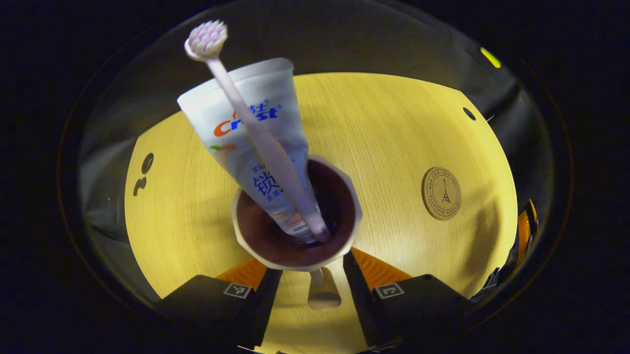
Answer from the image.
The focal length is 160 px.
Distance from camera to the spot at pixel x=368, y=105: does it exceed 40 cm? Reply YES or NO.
NO
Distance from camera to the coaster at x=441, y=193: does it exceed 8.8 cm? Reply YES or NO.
YES
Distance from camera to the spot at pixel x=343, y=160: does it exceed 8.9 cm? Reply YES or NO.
YES
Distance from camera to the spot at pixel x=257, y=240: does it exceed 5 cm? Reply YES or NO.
YES
